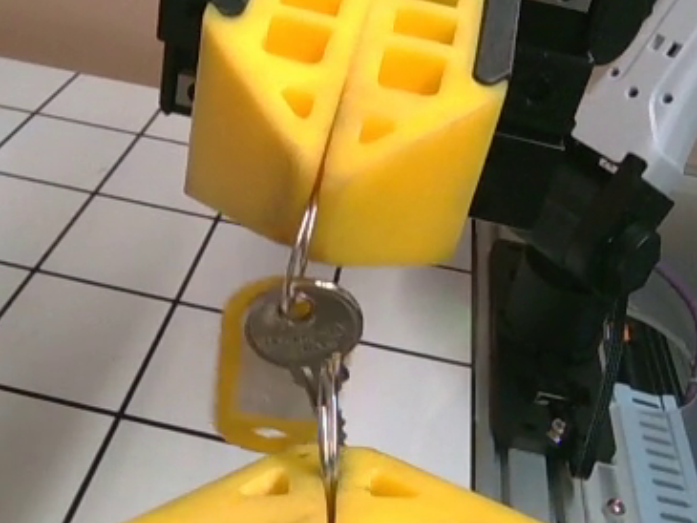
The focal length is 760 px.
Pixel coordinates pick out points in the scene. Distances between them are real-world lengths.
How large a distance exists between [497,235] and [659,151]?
0.721 ft

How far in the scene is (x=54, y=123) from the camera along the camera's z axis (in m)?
0.65

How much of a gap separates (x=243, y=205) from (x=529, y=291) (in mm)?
386

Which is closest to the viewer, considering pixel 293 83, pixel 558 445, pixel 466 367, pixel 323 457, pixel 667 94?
pixel 323 457

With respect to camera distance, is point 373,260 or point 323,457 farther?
point 373,260

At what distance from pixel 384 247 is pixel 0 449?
349mm

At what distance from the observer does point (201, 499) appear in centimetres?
7.8

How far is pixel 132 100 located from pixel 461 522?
27.32 inches

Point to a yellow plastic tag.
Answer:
(247, 397)

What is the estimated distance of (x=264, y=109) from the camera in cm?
10.8

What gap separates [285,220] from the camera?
4.25 inches

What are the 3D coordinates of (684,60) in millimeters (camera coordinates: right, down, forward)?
(179, -108, 403)

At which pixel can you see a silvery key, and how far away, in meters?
(306,329), 0.102 meters

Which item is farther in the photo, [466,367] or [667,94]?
[466,367]

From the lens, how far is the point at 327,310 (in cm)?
10.4

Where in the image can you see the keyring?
[291,273]

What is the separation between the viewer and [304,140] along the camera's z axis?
0.344 feet

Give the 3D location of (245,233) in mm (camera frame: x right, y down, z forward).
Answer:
(-79, -21, 572)

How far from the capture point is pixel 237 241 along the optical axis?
1.842 feet

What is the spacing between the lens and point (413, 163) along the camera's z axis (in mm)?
111
